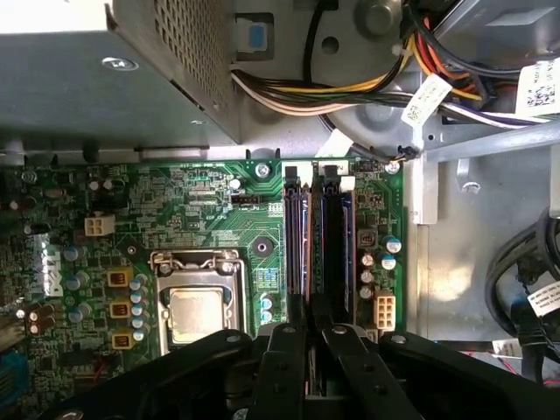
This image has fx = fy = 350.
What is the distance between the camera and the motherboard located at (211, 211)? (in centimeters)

20 cm.

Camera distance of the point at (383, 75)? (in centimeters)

19 cm.

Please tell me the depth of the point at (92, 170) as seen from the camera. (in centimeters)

19 cm.

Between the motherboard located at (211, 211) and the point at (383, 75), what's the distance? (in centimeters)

12 cm.

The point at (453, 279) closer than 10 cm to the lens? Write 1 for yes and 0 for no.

0

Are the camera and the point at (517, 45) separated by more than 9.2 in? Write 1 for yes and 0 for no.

0

